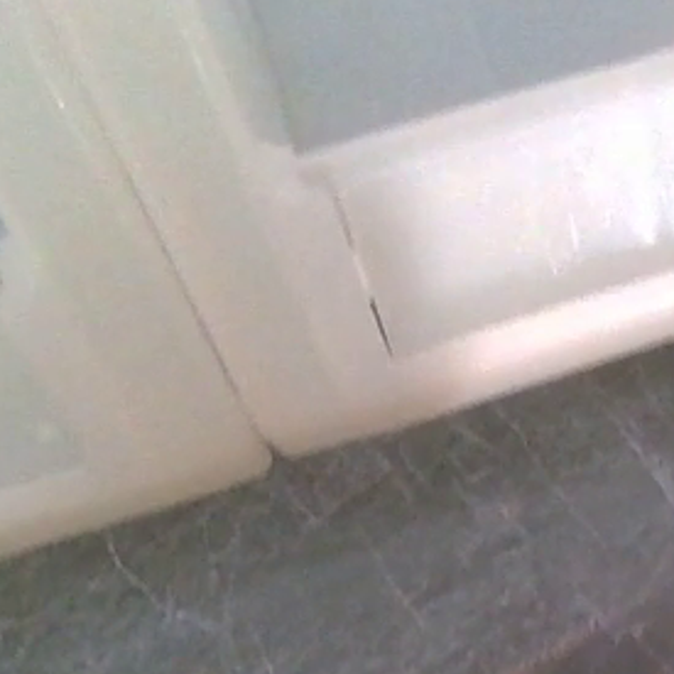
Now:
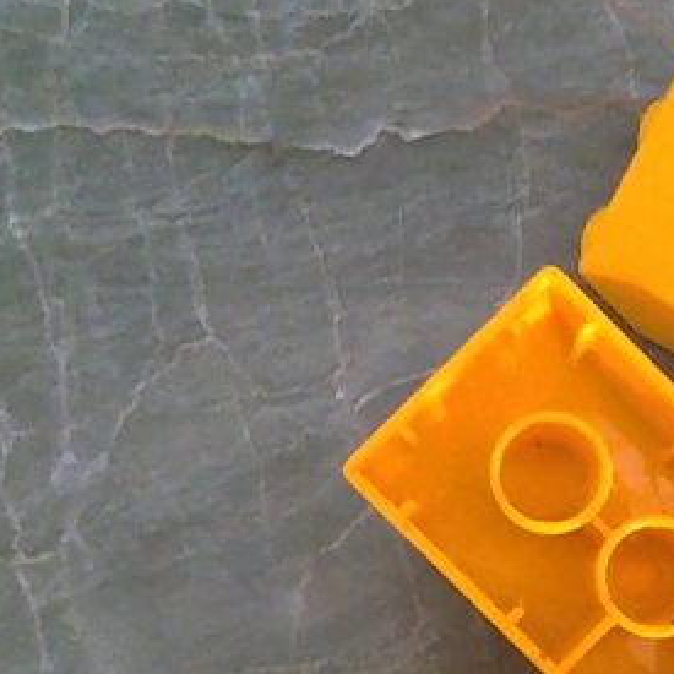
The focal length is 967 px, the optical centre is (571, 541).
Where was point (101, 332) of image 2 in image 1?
out of view
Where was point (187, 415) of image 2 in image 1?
out of view
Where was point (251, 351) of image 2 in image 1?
out of view
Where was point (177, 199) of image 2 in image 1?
out of view
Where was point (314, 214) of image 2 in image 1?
out of view
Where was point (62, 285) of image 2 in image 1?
out of view
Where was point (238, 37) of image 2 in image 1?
out of view
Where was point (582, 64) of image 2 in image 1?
out of view
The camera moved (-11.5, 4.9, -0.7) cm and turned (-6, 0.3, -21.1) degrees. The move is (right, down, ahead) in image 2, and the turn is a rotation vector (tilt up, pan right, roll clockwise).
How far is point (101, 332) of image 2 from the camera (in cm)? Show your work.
Same point in image 1: out of view, so can't triangulate
Depth by eye ≈ 12.2 cm
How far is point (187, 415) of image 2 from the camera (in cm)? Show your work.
Same point in image 1: out of view, so can't triangulate
Depth by eye ≈ 12.3 cm
